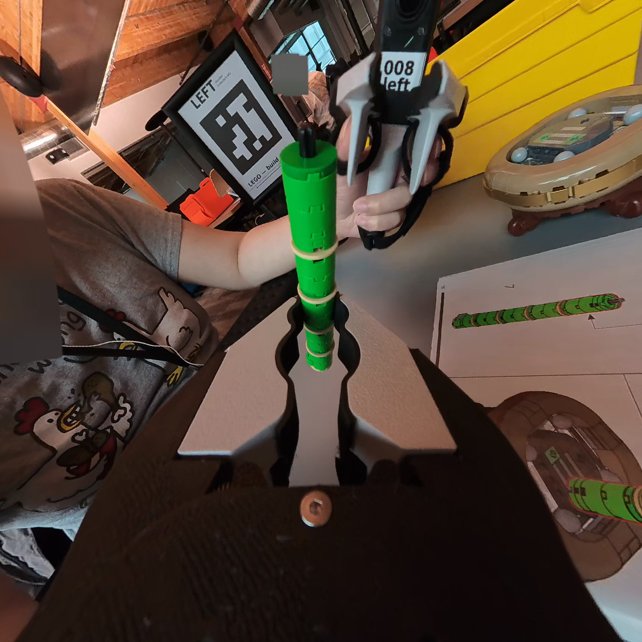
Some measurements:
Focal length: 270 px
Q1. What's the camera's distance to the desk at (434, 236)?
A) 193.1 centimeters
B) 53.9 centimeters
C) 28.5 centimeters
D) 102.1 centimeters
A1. C) 28.5 centimeters

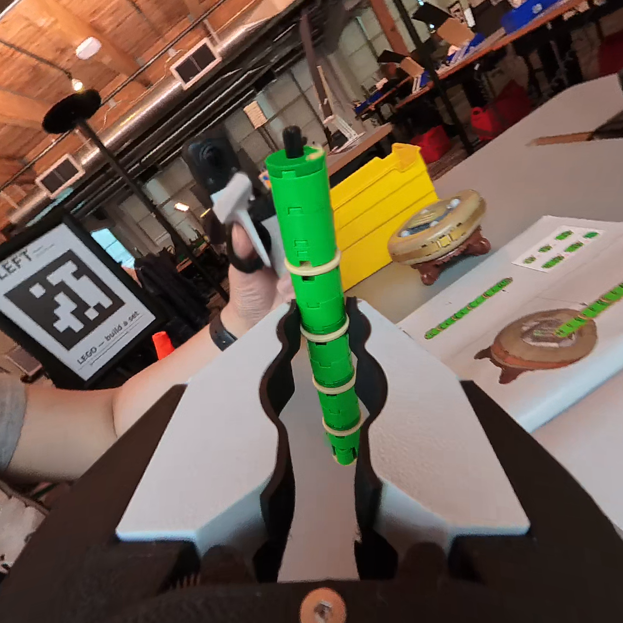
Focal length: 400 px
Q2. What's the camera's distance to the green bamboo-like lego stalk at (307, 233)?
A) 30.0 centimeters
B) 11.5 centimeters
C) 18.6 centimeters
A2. B) 11.5 centimeters

